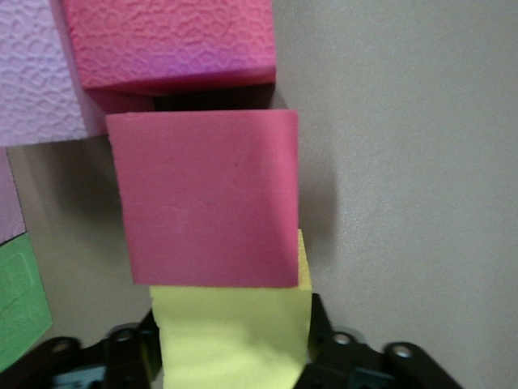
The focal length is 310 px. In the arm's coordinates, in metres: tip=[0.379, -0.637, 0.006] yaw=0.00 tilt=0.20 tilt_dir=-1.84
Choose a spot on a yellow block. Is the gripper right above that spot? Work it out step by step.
Yellow block: pixel (227, 338)
Spot straight below the gripper: (241, 316)
Offset right in the image ≈ 0.000 m
Offset up in the image ≈ 0.020 m (as if seen from straight overhead; perspective puts the point's pixel below the landing spot)
Image right, in the arm's axes = (cos(yaw), sin(yaw)) = (cos(0.00), sin(0.00)) = (1.000, 0.000)
Image up, in the arm's axes = (-sin(yaw), cos(yaw)) = (0.000, 1.000)
Move = offset right · image right + offset up · image up = 0.000 · (1.000, 0.000) + 0.020 · (0.000, 1.000) = (0.000, 0.020) m
New position = tip + move = (0.379, -0.637) + (0.000, 0.020) = (0.379, -0.617) m
Length of the move = √(0.000² + 0.020²) = 0.02000 m
Lined up (within 0.02 m)? 0.02000 ≥ 0.02, so no
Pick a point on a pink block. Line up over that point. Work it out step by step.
Pink block: pixel (207, 178)
Spot straight below the gripper: (241, 316)
Offset right in the image ≈ -0.002 m
Offset up in the image ≈ 0.084 m
Image right, in the arm's axes = (cos(yaw), sin(yaw)) = (cos(0.00), sin(0.00)) = (1.000, 0.000)
Image up, in the arm's axes = (-sin(yaw), cos(yaw)) = (0.000, 1.000)
Move = offset right · image right + offset up · image up = -0.002 · (1.000, 0.000) + 0.084 · (0.000, 1.000) = (-0.002, 0.084) m
New position = tip + move = (0.379, -0.637) + (-0.002, 0.084) = (0.377, -0.553) m
Length of the move = √((-0.002)² + 0.084²) = 0.084 m
Lined up before moving (within 0.02 m)? 0.084 ≥ 0.02, so no
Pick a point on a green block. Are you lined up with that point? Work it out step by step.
Green block: pixel (26, 318)
Spot straight below the gripper: (241, 316)
Offset right in the image ≈ -0.120 m
Offset up in the image ≈ -0.004 m
Image right, in the arm's axes = (cos(yaw), sin(yaw)) = (cos(0.00), sin(0.00)) = (1.000, 0.000)
Image up, in the arm's axes = (-sin(yaw), cos(yaw)) = (0.000, 1.000)
Move = offset right · image right + offset up · image up = -0.120 · (1.000, 0.000) + (-0.004) · (0.000, 1.000) = (-0.120, -0.004) m
New position = tip + move = (0.379, -0.637) + (-0.120, -0.004) = (0.259, -0.641) m
Length of the move = √((-0.120)² + (-0.004)²) = 0.120 m
Lined up (within 0.02 m)? 0.120 ≥ 0.02, so no
